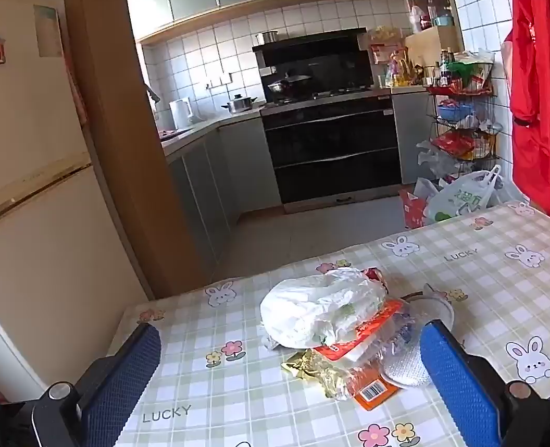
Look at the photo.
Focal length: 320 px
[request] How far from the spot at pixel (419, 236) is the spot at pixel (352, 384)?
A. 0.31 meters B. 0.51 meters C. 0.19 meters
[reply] B
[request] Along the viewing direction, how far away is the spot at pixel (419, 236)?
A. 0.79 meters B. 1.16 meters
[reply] A
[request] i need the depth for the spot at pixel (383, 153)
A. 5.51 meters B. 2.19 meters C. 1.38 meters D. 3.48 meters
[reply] B
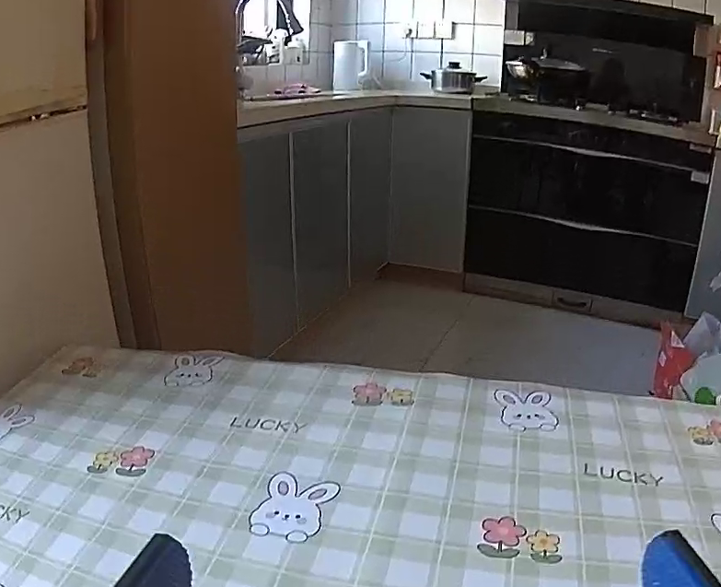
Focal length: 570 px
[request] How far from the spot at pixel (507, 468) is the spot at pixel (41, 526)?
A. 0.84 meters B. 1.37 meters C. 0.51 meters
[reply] C
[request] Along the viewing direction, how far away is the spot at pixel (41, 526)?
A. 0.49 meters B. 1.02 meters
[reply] A
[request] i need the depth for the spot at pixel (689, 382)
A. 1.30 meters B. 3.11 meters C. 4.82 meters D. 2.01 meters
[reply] A
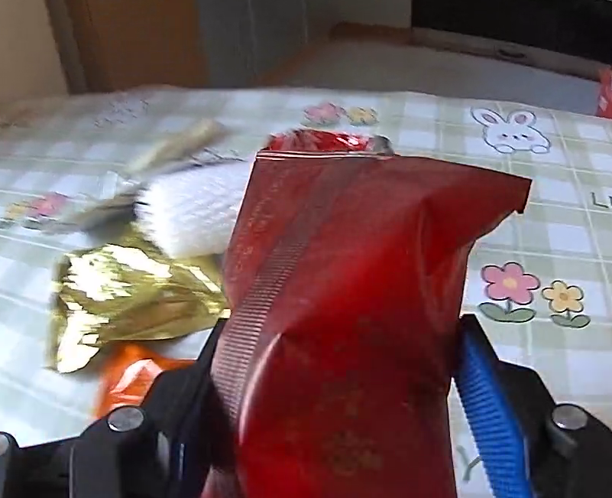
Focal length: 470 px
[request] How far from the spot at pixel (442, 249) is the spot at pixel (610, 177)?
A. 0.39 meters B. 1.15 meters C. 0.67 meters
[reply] A
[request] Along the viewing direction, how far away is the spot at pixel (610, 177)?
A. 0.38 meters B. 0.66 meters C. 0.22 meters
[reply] A
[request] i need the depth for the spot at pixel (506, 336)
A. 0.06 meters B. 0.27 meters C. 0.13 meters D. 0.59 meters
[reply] B
